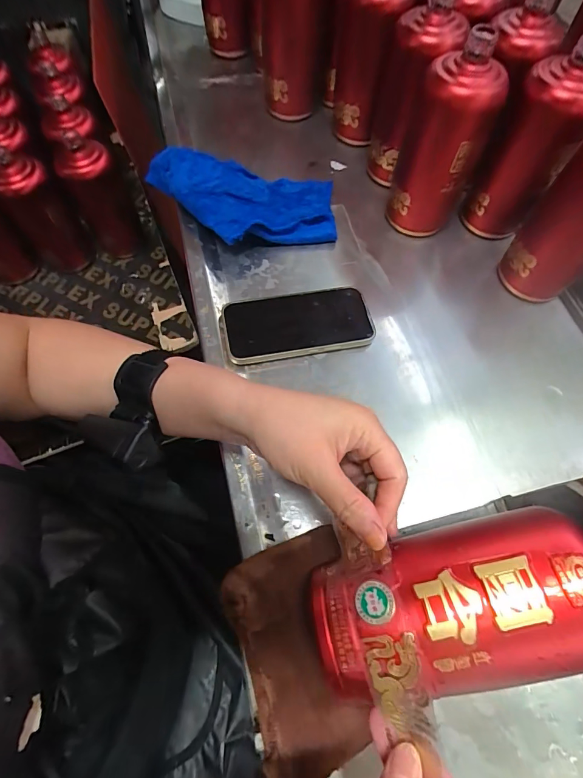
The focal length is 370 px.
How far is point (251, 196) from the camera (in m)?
0.428
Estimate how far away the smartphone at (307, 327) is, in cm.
39.6
